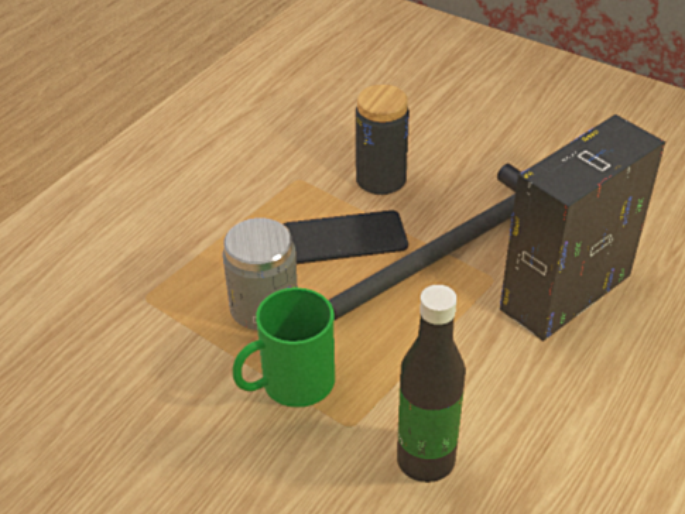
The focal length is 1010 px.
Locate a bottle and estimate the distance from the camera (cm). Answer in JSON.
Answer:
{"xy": [431, 391], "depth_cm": 89.6}

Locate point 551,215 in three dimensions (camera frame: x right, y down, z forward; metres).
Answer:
(0.210, -0.042, 1.013)

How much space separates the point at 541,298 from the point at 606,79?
21.32 inches

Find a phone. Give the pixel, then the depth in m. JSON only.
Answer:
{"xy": [348, 236], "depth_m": 1.242}

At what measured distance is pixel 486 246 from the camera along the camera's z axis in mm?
1239

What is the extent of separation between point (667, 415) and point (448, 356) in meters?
0.306

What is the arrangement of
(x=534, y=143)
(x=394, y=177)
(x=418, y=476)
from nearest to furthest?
(x=418, y=476) < (x=394, y=177) < (x=534, y=143)

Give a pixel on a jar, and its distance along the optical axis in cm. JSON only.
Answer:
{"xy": [257, 266], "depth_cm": 107.0}

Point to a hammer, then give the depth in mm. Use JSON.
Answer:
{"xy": [428, 250], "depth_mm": 1198}

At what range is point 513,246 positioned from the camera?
3.558 ft

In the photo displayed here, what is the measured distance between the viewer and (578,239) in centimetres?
104.2

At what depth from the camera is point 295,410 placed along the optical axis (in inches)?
41.74

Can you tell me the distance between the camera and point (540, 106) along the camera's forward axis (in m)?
1.450

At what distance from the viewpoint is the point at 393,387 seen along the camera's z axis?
3.544 feet

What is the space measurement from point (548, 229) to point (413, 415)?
24.7cm

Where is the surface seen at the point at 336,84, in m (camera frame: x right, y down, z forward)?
(-0.008, -0.253, 1.496)

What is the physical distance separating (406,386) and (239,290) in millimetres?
265

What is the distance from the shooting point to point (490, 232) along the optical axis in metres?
1.257

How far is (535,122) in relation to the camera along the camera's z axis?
1.423m

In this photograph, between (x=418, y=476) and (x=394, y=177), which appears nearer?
(x=418, y=476)
